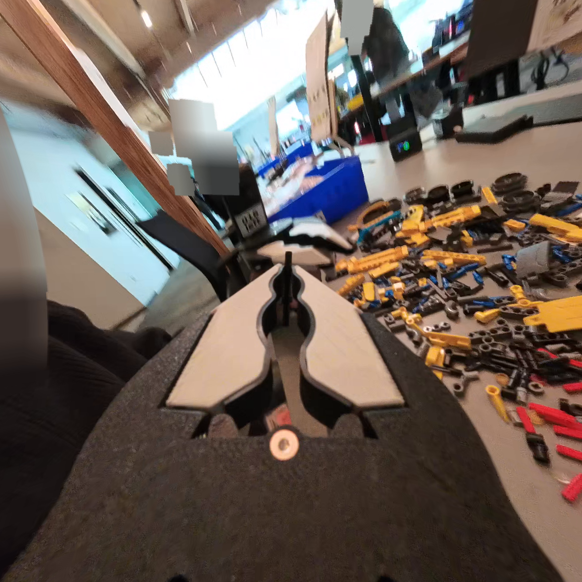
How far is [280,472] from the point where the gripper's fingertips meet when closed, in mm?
116

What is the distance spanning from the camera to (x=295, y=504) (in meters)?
0.04

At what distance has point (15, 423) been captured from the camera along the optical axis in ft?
0.63

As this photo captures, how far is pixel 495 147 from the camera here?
459mm

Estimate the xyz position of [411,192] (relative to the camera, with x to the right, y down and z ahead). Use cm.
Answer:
(23.0, -18.8, 46.6)

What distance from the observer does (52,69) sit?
1355mm

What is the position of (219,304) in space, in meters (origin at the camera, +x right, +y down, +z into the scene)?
(-0.758, 0.142, 2.571)

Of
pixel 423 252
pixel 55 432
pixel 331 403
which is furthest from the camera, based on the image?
pixel 423 252

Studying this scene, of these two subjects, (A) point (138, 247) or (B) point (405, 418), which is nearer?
(B) point (405, 418)

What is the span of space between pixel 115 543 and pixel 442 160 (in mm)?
696

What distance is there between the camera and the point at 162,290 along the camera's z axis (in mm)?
4379

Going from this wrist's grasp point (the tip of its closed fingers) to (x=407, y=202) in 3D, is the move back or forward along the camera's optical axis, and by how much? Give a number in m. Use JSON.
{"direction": "forward", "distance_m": 0.307}

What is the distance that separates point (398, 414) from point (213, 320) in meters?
0.07

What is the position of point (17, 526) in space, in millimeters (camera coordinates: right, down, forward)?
(-183, 157, 163)

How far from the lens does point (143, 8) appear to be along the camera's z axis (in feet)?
12.47

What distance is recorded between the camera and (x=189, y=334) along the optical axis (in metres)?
0.09

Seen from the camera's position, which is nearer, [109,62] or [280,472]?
[280,472]

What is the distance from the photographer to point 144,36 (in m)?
4.28

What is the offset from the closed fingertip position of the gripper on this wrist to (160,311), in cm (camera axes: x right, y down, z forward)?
(-185.2, 30.0, 330.4)

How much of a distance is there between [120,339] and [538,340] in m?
0.45

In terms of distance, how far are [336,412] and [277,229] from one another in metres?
0.25

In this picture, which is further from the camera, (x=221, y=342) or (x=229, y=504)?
(x=221, y=342)

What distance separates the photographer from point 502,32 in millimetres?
304

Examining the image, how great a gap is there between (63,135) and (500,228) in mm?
6532

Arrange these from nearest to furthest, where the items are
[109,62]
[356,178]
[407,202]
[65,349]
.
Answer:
[65,349] < [407,202] < [356,178] < [109,62]

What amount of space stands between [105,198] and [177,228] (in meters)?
4.36

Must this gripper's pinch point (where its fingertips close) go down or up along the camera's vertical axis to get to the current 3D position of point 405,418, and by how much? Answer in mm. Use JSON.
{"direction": "down", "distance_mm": 46}
